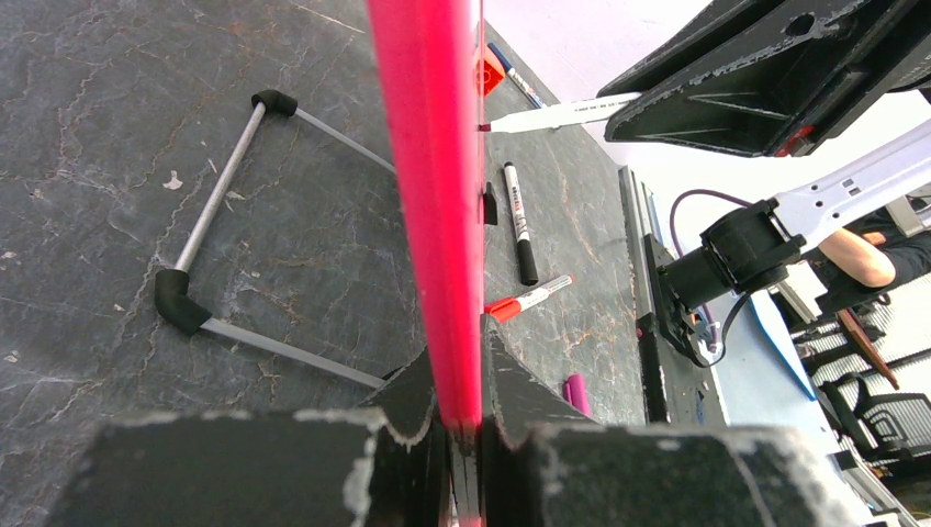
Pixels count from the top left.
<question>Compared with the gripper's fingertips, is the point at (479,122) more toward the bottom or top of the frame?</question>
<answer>top</answer>
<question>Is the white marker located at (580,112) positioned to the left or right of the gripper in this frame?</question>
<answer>right</answer>
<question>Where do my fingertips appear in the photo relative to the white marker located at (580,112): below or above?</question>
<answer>below</answer>
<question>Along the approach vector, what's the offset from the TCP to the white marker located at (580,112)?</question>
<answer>107 millimeters</answer>
